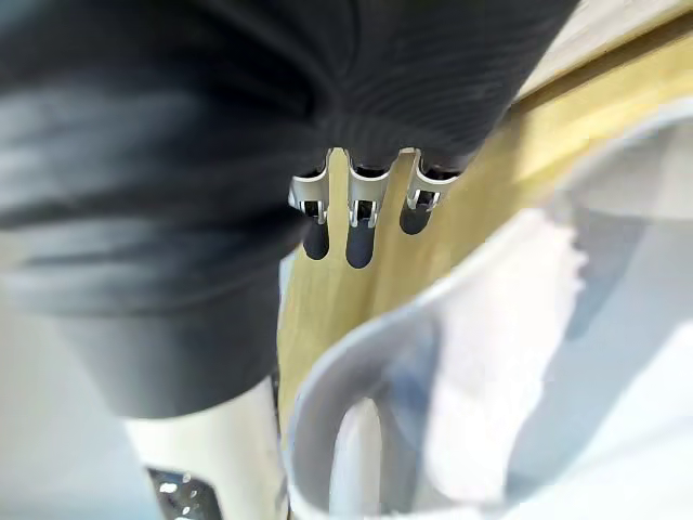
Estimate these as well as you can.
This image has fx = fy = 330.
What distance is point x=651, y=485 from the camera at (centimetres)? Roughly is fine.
10
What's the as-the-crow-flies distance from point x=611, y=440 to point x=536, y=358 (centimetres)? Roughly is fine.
3
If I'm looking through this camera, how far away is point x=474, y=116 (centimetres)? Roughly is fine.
7
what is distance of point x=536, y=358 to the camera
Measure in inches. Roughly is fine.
5
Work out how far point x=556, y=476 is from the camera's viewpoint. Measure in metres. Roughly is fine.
0.13
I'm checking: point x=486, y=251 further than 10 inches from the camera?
No
